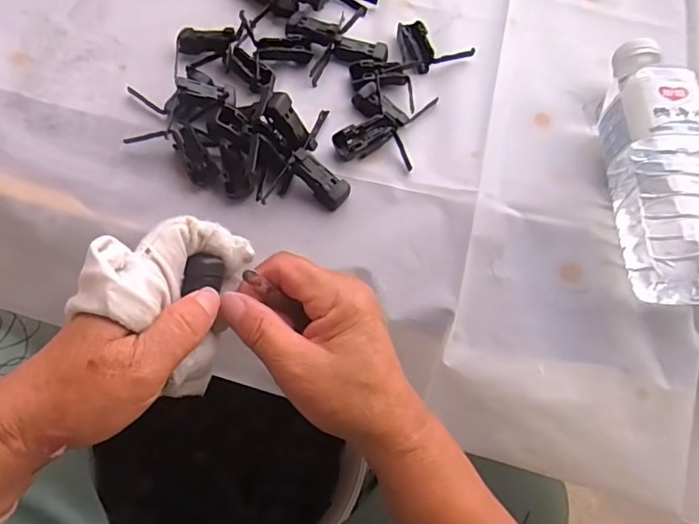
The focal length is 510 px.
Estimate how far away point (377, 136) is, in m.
0.39
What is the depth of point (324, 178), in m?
0.36
